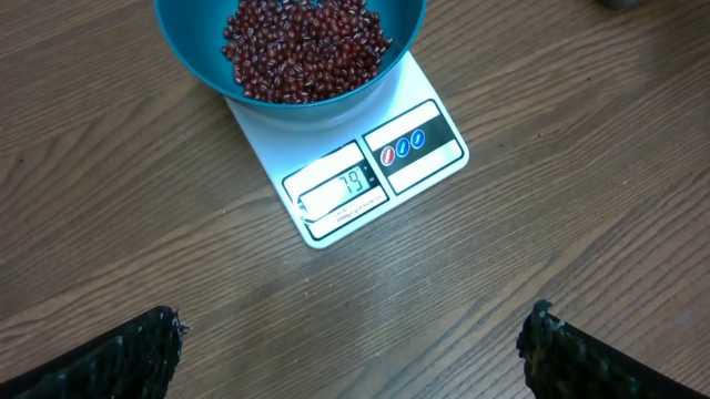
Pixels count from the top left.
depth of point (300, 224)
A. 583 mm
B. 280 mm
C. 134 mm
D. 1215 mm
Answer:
B
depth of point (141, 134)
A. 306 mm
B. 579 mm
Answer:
A
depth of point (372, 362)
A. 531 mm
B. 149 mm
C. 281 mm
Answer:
C
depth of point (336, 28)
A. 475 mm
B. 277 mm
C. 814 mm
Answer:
B
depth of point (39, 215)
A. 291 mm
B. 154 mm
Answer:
A
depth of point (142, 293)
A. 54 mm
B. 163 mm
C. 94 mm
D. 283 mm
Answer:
D
